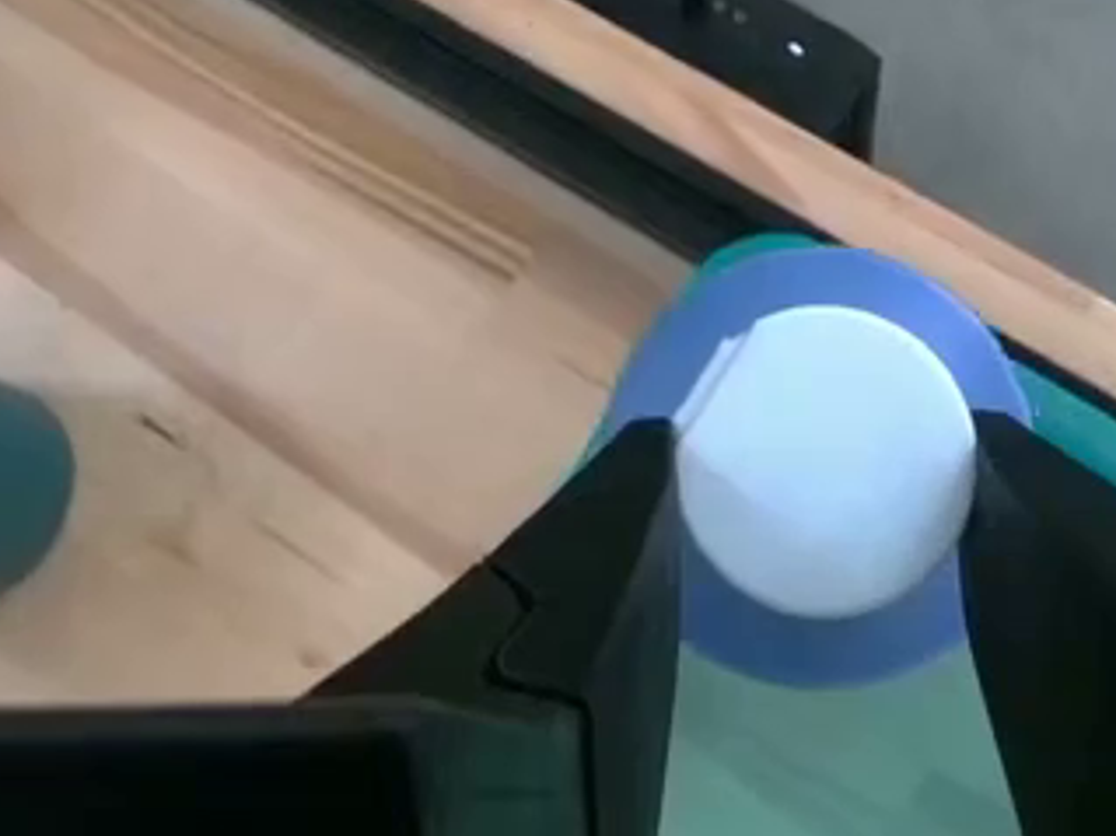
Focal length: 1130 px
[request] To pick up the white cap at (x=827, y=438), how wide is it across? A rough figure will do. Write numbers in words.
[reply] Three centimetres
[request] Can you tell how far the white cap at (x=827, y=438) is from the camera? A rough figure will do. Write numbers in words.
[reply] Ten centimetres
